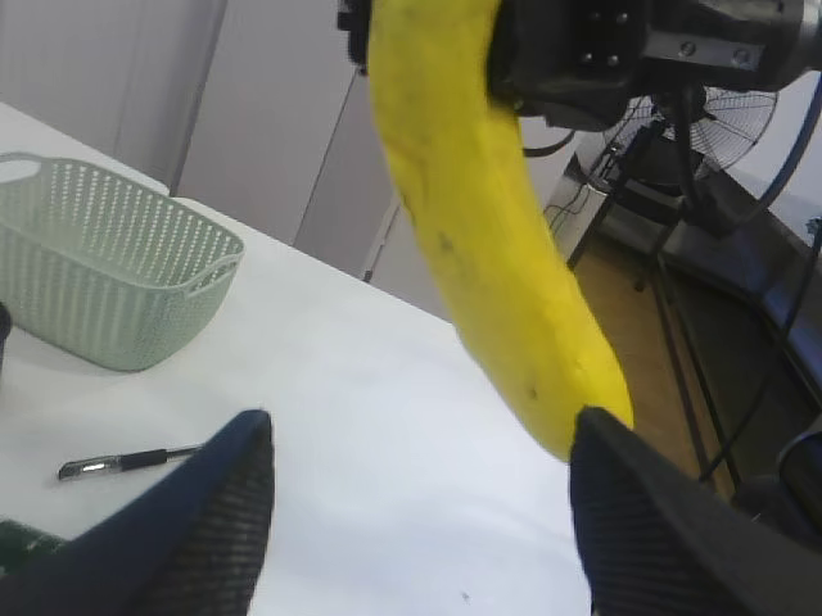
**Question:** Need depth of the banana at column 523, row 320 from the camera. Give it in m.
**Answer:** The picture puts the banana at column 523, row 320 at a depth of 0.232 metres.

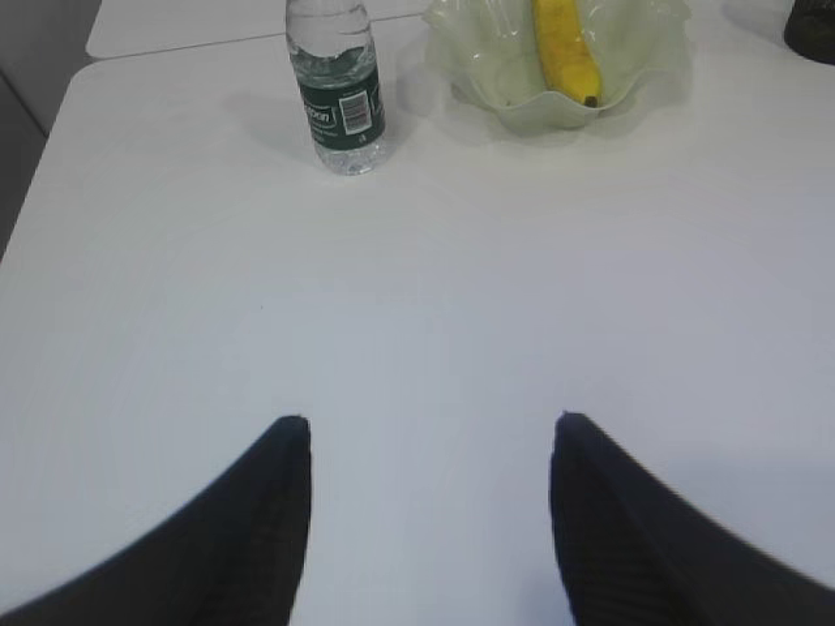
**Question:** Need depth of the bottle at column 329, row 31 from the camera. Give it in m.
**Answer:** The picture puts the bottle at column 329, row 31 at a depth of 0.426 metres.

